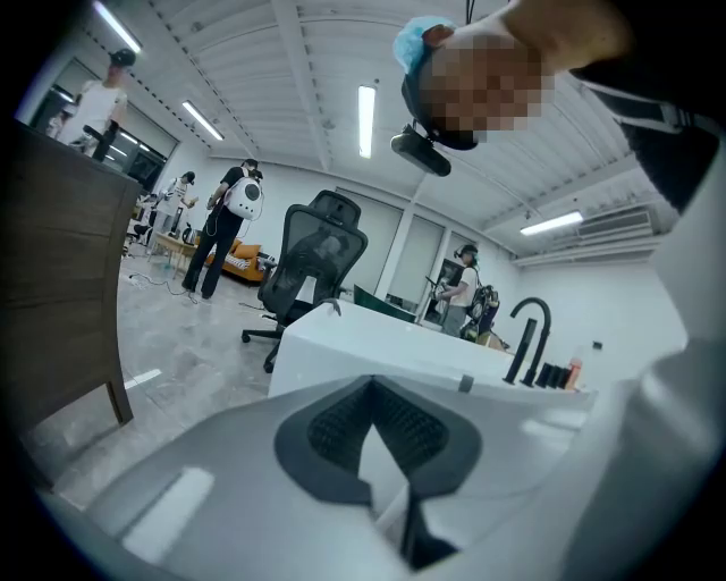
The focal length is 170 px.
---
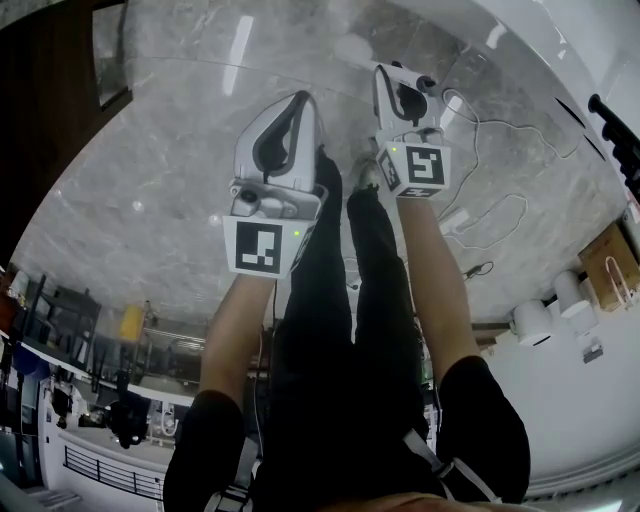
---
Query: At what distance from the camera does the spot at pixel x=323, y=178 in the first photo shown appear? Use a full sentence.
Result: The range from the camera to the spot at pixel x=323, y=178 in the first photo shown is 3.21 m.
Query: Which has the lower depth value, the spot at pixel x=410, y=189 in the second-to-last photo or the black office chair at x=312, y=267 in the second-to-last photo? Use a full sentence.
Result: Comparing how far the spot at pixel x=410, y=189 in the second-to-last photo and the black office chair at x=312, y=267 in the second-to-last photo are from the camera, the nearer is the black office chair at x=312, y=267 in the second-to-last photo.
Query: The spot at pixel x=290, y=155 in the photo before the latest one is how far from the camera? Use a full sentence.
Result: The distance between the camera and the spot at pixel x=290, y=155 in the photo before the latest one comes out to 2.89 m.
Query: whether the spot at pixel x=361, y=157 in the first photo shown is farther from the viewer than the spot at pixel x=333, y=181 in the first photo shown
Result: no
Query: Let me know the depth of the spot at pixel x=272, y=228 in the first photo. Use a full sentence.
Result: The distance between the lens and the spot at pixel x=272, y=228 in the first photo is 3.16 m.
